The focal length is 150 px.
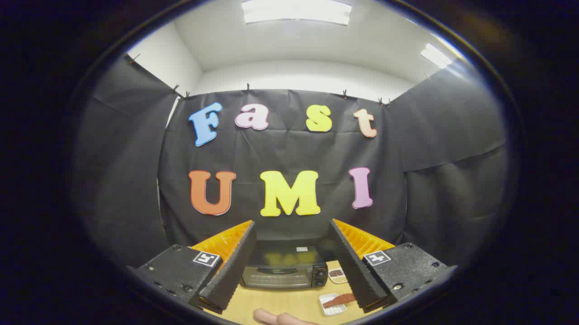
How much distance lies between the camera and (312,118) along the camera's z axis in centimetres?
107.3

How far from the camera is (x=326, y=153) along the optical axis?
102.3 centimetres

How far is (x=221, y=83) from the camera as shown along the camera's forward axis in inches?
66.06

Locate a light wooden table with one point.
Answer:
[280, 304]

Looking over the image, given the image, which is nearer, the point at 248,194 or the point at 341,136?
the point at 248,194

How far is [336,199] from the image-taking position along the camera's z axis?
3.029 feet

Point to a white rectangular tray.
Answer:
(331,310)

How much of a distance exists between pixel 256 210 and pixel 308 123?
79.5cm

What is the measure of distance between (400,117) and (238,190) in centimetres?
150.2

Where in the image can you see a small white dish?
(337, 274)

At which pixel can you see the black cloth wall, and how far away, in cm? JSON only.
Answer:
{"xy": [289, 149], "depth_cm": 99.9}

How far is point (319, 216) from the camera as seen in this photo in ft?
2.91

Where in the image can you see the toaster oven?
(284, 266)

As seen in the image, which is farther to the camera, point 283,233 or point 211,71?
point 211,71

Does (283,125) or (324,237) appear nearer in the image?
(324,237)

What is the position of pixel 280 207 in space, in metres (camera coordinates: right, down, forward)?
(-0.082, 0.312, 0.888)

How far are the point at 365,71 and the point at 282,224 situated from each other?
2802mm

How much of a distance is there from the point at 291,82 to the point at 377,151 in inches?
57.06

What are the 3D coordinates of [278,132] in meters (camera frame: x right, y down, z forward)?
(-0.108, -0.264, 1.017)

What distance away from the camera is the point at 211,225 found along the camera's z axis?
2.555 ft

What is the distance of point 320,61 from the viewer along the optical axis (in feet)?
5.86

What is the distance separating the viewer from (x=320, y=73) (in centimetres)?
169.7
